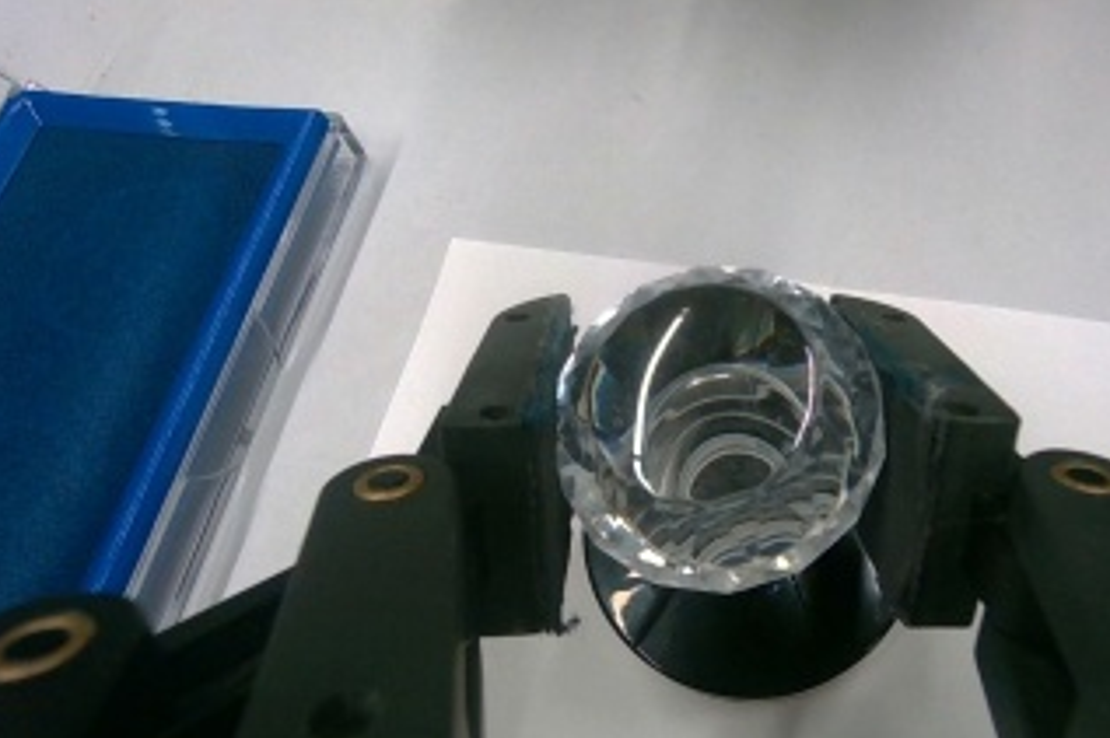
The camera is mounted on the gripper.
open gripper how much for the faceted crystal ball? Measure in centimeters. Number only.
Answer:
3.6
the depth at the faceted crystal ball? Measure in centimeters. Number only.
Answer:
8.7
